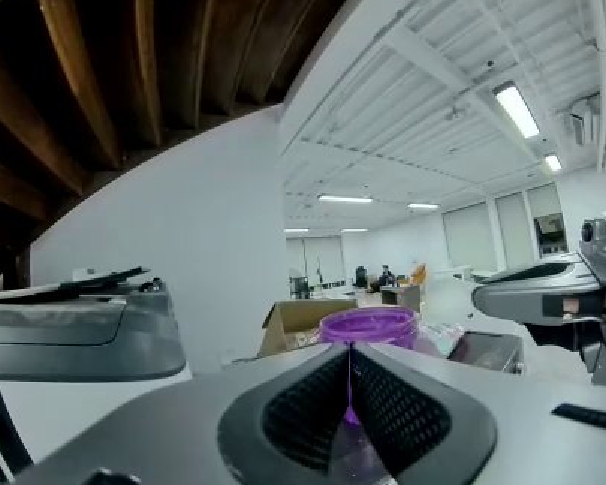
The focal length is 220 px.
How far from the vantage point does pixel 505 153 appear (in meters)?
2.608

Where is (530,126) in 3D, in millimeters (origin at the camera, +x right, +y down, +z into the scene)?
(2291, -1200, 1434)

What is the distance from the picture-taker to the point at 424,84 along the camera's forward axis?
5.350ft

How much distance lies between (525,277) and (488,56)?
225.3cm

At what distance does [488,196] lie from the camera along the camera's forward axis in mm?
4209

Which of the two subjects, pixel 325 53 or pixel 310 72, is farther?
pixel 310 72

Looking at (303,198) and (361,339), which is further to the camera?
(303,198)

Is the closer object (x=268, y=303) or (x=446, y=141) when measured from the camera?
(x=268, y=303)

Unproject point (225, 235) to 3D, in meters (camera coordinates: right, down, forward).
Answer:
(-0.561, -0.045, 1.633)

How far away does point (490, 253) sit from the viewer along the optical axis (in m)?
4.283

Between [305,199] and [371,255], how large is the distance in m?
2.591

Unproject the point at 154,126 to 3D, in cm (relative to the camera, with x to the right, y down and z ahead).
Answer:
(-86.9, -63.8, 112.8)

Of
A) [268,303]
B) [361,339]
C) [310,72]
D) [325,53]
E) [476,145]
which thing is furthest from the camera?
[476,145]

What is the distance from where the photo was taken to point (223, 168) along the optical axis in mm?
1622

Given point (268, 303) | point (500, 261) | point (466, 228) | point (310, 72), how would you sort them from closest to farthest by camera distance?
point (310, 72)
point (268, 303)
point (500, 261)
point (466, 228)

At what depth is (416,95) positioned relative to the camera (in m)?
1.783

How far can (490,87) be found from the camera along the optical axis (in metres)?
1.446

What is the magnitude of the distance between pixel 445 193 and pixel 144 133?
534.7 centimetres

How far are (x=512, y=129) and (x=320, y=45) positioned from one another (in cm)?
251.8

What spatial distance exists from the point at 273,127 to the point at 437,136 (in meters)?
2.168

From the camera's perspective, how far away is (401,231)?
218.86 inches

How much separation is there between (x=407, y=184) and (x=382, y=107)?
242.8 cm

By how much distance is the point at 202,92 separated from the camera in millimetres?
1295
